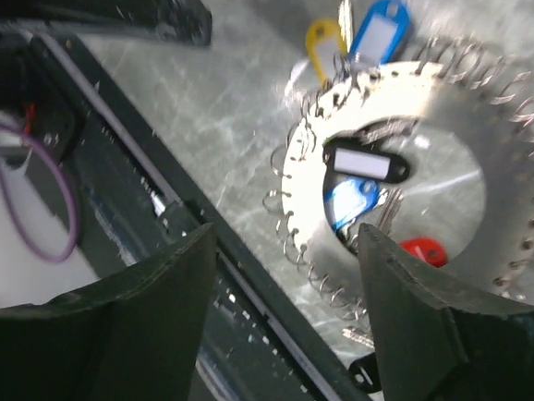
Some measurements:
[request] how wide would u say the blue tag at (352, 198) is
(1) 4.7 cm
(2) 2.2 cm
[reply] 2
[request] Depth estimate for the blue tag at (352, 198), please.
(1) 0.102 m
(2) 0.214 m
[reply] 2
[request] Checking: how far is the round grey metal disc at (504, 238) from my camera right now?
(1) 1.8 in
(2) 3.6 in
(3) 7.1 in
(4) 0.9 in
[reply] 3
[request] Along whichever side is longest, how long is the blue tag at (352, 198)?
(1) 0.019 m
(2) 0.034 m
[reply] 2
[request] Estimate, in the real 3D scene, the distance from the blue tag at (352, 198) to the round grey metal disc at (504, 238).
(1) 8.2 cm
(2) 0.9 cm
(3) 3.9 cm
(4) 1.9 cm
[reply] 1
